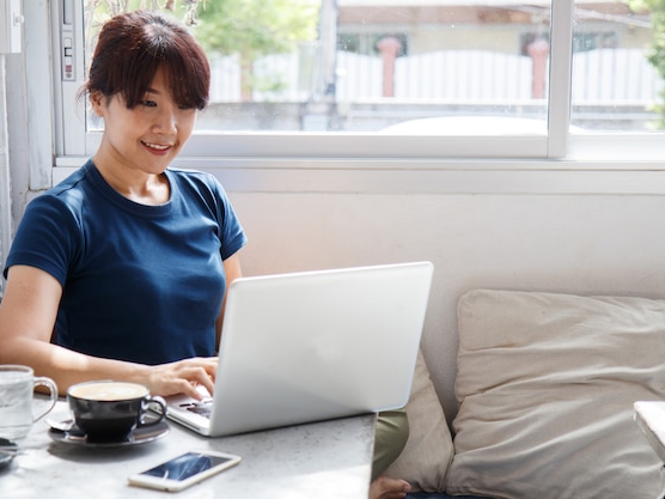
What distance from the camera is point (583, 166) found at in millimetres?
2437

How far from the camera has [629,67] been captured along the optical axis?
2.51 m

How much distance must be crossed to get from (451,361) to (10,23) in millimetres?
1341

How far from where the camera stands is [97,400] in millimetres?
1303

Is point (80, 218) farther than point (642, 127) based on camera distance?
No

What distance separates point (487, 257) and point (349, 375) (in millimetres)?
1117

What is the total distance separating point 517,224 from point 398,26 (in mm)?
572

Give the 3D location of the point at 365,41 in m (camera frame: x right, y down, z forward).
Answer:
(0.08, -0.52, 2.53)

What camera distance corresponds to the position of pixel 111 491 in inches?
46.2

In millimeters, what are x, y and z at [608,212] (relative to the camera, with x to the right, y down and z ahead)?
(667, -90, 2456)

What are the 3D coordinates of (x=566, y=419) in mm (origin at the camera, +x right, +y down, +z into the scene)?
(513, 373, 2226)

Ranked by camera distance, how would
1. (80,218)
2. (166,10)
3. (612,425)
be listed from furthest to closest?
(166,10) → (612,425) → (80,218)

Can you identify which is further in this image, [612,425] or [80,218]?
[612,425]

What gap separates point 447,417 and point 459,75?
2.80 feet

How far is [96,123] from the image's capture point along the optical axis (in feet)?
8.71

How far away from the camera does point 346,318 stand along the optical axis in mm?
1393

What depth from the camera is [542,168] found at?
2450 mm

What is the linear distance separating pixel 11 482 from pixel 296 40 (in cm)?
162

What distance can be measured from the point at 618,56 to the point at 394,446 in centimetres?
112

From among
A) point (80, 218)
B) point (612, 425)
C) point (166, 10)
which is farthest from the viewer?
point (166, 10)

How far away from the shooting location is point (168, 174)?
2.07 metres

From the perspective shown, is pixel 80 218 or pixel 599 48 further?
pixel 599 48

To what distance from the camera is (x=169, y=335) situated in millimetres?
1885
